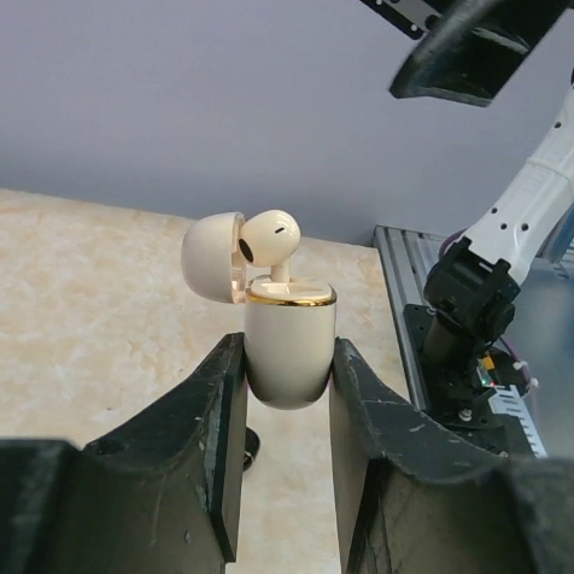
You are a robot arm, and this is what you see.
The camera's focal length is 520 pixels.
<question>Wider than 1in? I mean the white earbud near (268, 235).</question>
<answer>no</answer>
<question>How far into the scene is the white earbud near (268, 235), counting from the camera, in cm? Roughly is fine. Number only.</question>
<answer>13</answer>
